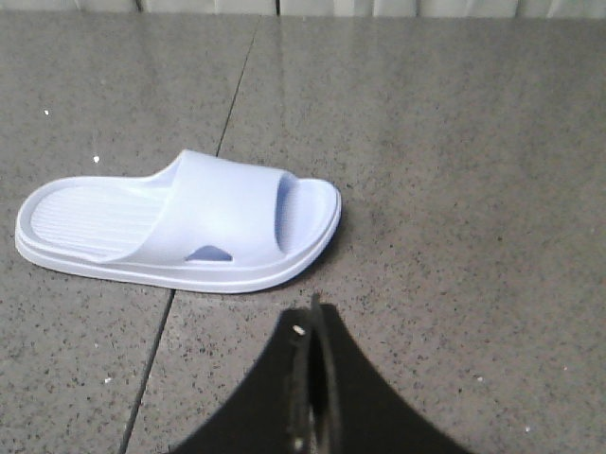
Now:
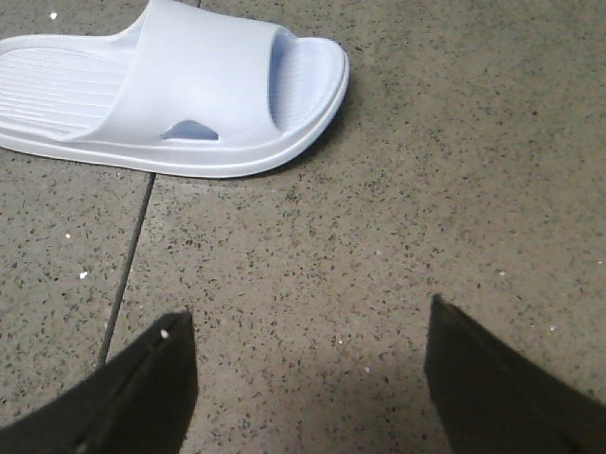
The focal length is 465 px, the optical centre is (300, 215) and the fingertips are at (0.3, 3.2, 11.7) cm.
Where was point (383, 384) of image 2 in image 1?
out of view
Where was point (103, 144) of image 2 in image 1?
[134, 265]
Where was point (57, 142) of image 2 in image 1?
[94, 263]
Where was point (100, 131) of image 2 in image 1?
[134, 255]
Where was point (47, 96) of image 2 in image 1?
[90, 226]
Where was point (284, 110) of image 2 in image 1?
[287, 236]
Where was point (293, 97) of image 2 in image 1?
[294, 226]
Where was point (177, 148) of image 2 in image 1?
[196, 268]
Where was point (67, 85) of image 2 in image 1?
[108, 217]
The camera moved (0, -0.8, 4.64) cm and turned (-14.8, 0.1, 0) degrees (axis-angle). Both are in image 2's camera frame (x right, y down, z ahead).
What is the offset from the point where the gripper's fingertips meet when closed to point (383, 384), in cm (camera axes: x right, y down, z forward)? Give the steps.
Match in image 1: out of view, so can't triangulate
Depth ≈ 21.9 cm
Right of the camera = (x − centre x) × depth / focal length = (383 − 300) × 21.9 / 465 = 3.9 cm
Down from the camera = (y − centre y) × depth / focal length = (384 − 215) × 21.9 / 465 = 8.0 cm
From the fingertips = (right, down, depth) − fingertips = (3.9, 8.0, 21.9) − (0.3, 3.2, 11.7) = (3.6, 4.8, 10.2) cm
Would the fingertips close on that exact spot? no
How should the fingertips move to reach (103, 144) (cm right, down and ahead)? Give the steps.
Match in image 1: (134, 265)
Lens distortion: small
Corrected for the turn = (134, 265) rotated by (14.8, -0.1, 0) degrees = (132, 144)
Disparity in x = 132 − 103 = 29 px
Pixels from centre = 132 − 300 = -168 px
Depth = (focal length × move right − pixels from centre × move ahead) / disparity = (465 × 0 − (-168) × 4.64) / 29 = (0 − (-779.52)) / 29 = 779.52 / 29 = 26.9 cm
Right of the camera = (x − centre x) × depth / focal length = (103 − 300) × 26.9 / 465 = -11.4 cm
Down from the camera = (y − centre y) × depth / focal length = (144 − 215) × 26.9 / 465 = -4.1 cm
From the fingertips = (right, down, depth) − fingertips = (-11.4, -4.1, 26.9) − (0.3, 3.2, 11.7) = (-11.7, -7.3, 15.2) cm
Would the fingertips close on that exact spot? no
